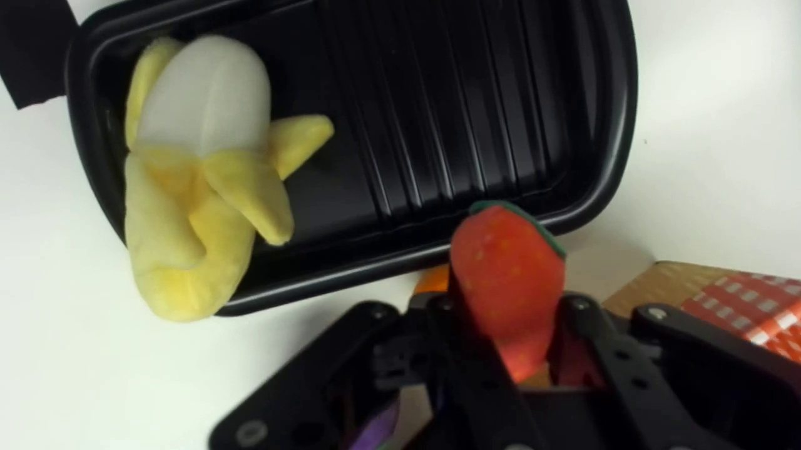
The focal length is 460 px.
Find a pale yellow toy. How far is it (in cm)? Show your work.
Pixel: (213, 161)
Endpoints: (150, 307), (253, 52)
Apparent span = sqrt((253 - 150)**2 + (307 - 52)**2) = 275 px
Actual span ~ 12.0 cm
Depth = focal length * actual span / apparent span = 460 * 12.0 / 275 = 20.1 cm
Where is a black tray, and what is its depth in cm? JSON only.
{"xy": [474, 91], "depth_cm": 22.8}
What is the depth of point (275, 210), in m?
0.193
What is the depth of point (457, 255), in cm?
15.0
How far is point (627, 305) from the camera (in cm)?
24.9
